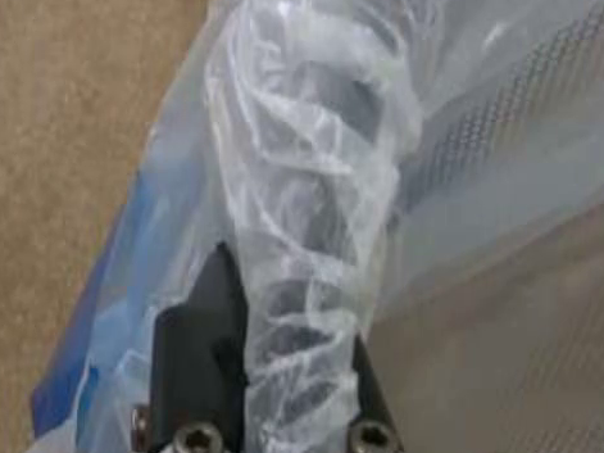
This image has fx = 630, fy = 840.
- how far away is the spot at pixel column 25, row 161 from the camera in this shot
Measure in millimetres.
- The camera is 478 millimeters from the spot at pixel column 25, row 161.
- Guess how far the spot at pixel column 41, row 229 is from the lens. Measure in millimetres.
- 456 millimeters.
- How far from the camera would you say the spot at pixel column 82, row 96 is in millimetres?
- About 525 millimeters.
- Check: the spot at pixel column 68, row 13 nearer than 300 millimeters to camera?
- No.
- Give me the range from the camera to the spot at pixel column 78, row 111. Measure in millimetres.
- The camera is 516 millimeters from the spot at pixel column 78, row 111.
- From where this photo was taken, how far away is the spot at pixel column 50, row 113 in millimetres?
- 507 millimeters from the camera.
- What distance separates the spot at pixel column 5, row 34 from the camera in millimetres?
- 528 millimeters.
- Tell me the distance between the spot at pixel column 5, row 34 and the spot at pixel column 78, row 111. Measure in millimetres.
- Looks like 91 millimeters.
